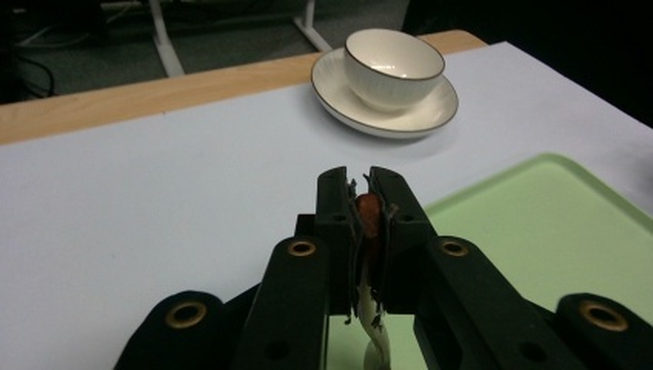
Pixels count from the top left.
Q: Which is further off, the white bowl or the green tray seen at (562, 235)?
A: The more distant is the white bowl.
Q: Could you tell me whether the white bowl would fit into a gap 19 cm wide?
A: yes
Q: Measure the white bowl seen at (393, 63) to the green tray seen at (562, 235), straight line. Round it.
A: Roughly 27 cm.
